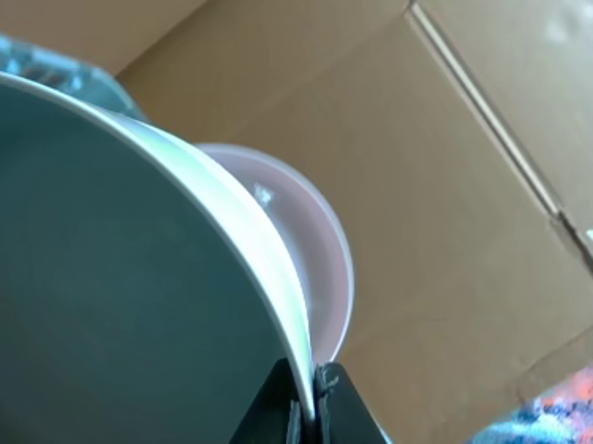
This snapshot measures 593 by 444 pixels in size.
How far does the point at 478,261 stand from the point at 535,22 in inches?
14.21

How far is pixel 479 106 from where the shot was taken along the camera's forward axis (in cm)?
74.7

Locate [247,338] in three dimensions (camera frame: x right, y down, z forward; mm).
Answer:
(-12, 28, 125)

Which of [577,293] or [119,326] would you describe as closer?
[119,326]

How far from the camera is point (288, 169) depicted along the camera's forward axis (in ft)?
1.16

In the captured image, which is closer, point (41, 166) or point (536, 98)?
point (41, 166)

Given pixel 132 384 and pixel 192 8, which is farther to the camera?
pixel 192 8

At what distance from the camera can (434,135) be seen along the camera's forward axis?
759mm

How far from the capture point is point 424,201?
0.77 m

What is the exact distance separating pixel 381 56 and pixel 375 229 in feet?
0.86

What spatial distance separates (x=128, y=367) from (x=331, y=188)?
2.173 ft

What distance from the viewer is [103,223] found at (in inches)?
4.95

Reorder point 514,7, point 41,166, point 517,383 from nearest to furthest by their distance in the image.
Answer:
point 41,166 → point 514,7 → point 517,383

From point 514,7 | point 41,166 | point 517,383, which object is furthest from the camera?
point 517,383

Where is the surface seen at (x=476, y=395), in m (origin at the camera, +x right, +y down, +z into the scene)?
(0.279, 0.268, 0.793)

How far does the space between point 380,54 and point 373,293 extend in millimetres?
362

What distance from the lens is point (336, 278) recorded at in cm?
35.4

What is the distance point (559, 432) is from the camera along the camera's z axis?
79.7 cm

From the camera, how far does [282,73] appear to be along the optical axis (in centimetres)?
77.3

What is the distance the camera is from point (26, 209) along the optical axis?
128 millimetres

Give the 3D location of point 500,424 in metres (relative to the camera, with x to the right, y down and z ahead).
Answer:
(0.320, 0.317, 0.806)

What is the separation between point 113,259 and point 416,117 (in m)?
0.69

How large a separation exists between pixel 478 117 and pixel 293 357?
74.4cm
